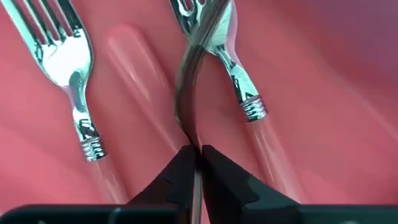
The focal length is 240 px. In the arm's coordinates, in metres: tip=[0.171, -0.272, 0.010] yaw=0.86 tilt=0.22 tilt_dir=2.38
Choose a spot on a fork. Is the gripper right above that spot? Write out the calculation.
Fork: at (185, 89)
Going straight down, the gripper lands at: (198, 146)
Offset right in the image ≈ -0.008 m
Offset up in the image ≈ 0.029 m
Image right, in the arm's axes = (cos(yaw), sin(yaw)) = (cos(0.86), sin(0.86)) = (0.652, 0.758)
Image up, in the arm's axes = (-sin(yaw), cos(yaw)) = (-0.758, 0.652)
Move = offset right × image right + offset up × image up = -0.008 × (0.652, 0.758) + 0.029 × (-0.758, 0.652) = (-0.027, 0.013) m
Target = tip + move = (0.171, -0.272) + (-0.027, 0.013) = (0.144, -0.259) m
Distance to move = √((-0.027)² + 0.013²) = 0.030 m
Lined up (within 0.02 m)? 0.030 ≥ 0.02, so no
